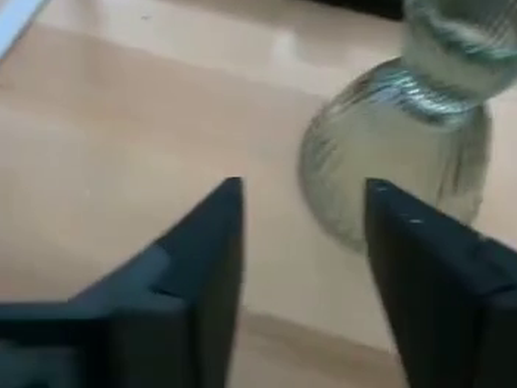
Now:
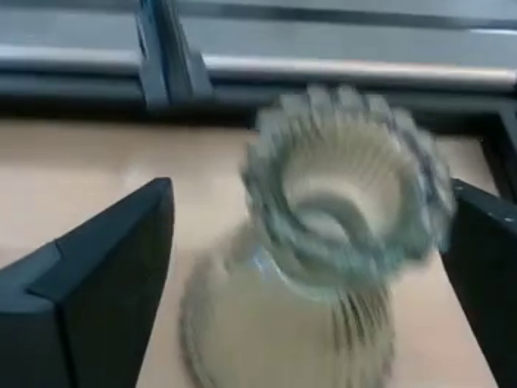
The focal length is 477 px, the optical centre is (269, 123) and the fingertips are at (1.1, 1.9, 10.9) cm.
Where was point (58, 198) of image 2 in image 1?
[225, 37]
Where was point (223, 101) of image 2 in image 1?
out of view
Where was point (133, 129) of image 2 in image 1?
out of view
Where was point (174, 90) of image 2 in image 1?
out of view
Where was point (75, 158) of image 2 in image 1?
[242, 10]
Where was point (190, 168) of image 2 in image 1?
[334, 37]
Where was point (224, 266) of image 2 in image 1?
[347, 108]
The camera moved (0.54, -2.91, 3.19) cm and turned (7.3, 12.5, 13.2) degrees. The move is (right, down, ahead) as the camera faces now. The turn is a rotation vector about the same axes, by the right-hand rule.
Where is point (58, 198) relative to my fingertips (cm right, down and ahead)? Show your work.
Match in image 1: (225, 37)
Lens distortion: small
Without the rotation = (225, 37) rotated by (-7.3, -12.5, -13.2) degrees = (106, 121)
Parallax in y = 121 − 198 = -77 px
Pixels from centre = 121 − 123 = -2 px
Depth = (focal length × move down − pixels from centre × move ahead) / parallax = (477 × (-2.91) − (-2) × 3.19) / (-77) = (-1388.07 − (-6.38)) / (-77) = -1381.69 / (-77) = 17.9 cm
Right of the camera = (x − centre x) × depth / focal length = (58 − 269) × 17.9 / 477 = -7.9 cm
Down from the camera = (y − centre y) × depth / focal length = (198 − 123) × 17.9 / 477 = 2.8 cm
From the fingertips = (right, down, depth) − fingertips = (-7.9, 2.8, 17.9) − (1.1, 1.9, 10.9) = (-9.0, 0.9, 7.0) cm
Would the fingertips close on that exact spot? no
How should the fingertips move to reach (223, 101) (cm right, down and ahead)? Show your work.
Match in image 1: out of view, so can't triangulate
Estimated depth ≈ 18.6 cm
Right of the camera = (x − centre x) × depth / focal length = (223 − 269) × 18.6 / 477 = -1.8 cm
Down from the camera = (y − centre y) × depth / focal length = (101 − 123) × 18.6 / 477 = -0.9 cm
From the fingertips = (right, down, depth) − fingertips = (-1.8, -0.9, 18.6) − (1.1, 1.9, 10.9) = (-2.9, -2.8, 7.7) cm
Would the fingertips close on that exact spot? no
